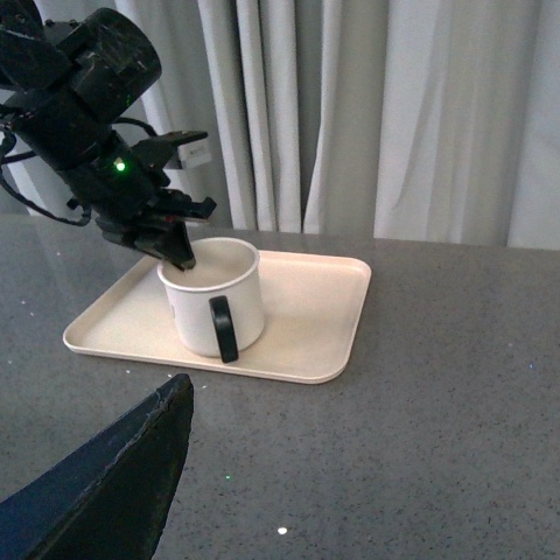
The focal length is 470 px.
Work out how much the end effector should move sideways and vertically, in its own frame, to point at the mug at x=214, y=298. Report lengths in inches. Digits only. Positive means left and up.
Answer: [+5.0, -5.8]
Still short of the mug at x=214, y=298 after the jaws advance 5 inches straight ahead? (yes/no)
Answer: Yes.
